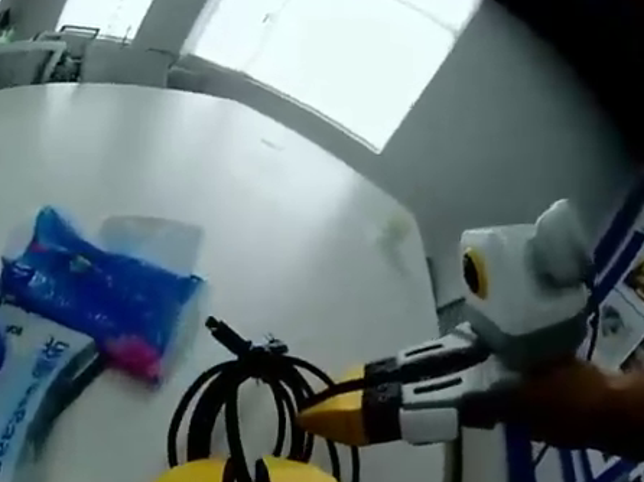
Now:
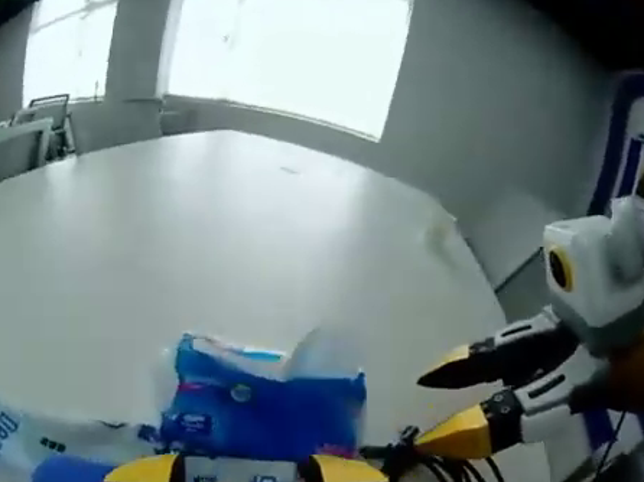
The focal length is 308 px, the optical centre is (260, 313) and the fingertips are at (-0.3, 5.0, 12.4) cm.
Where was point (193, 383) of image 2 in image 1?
[43, 246]
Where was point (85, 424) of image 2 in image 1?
out of view
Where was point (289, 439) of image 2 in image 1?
[98, 316]
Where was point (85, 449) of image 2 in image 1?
out of view
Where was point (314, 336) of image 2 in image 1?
[160, 227]
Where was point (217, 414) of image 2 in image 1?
[46, 273]
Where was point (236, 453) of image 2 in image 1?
[48, 314]
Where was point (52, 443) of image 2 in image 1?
out of view
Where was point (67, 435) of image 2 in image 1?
out of view
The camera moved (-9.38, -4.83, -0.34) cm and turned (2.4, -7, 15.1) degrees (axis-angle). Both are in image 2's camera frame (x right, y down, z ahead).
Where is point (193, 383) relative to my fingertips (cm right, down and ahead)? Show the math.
Match in image 1: (43, 246)
Lens distortion: too large to triangulate
Depth by eye: about 19.6 cm
Right of the camera: about -4.4 cm
Down from the camera: about 4.6 cm
From the fingertips = (right, down, depth) - fingertips = (-4.4, 4.6, 19.6) - (-0.3, 5.0, 12.4) = (-4.1, -0.4, 7.2) cm
Between the fingers? no
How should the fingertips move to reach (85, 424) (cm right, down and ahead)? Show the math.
Match in image 1: out of view, so can't triangulate
Depth by eye: about 18.0 cm
Right of the camera: about -12.2 cm
Down from the camera: about 7.8 cm
From the fingertips = (right, down, depth) - fingertips = (-12.2, 7.8, 18.0) - (-0.3, 5.0, 12.4) = (-11.9, 2.8, 5.6) cm
Between the fingers? no
